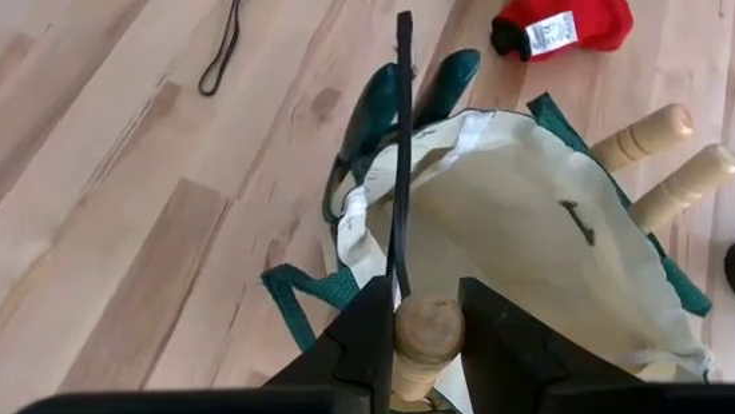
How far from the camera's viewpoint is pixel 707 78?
0.45 metres

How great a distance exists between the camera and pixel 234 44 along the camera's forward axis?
0.35 meters

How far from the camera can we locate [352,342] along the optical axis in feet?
0.23

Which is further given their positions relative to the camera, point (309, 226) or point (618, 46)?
point (618, 46)

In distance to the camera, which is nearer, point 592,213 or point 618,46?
point 592,213

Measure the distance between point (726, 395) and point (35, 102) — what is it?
389mm

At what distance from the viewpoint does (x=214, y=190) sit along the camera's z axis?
31.6cm

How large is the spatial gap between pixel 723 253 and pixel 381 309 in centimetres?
45.7

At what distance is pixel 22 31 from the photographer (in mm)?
323

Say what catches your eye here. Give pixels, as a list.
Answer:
- thin black cord (401,139)

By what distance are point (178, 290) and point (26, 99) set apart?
0.17m

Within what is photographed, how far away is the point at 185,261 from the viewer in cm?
29.9

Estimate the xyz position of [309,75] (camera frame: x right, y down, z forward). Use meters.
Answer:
(-0.047, -0.107, 0.358)

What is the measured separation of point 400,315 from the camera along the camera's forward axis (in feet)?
0.29

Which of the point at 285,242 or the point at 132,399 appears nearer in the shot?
the point at 132,399

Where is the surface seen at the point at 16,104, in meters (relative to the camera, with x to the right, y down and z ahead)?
(-0.240, -0.070, 0.307)

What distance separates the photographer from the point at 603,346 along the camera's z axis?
7.73 inches
